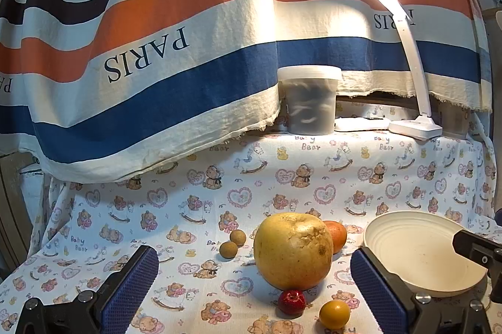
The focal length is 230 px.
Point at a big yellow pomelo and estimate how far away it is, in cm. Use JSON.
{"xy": [293, 251], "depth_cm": 20.1}
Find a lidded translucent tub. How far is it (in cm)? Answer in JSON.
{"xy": [308, 99], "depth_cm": 31.7}
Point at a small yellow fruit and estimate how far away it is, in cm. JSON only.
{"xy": [334, 314], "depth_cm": 16.3}
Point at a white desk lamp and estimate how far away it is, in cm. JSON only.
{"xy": [415, 127], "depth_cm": 31.1}
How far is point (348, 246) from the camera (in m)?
0.293
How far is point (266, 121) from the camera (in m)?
0.303
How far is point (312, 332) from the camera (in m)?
0.168
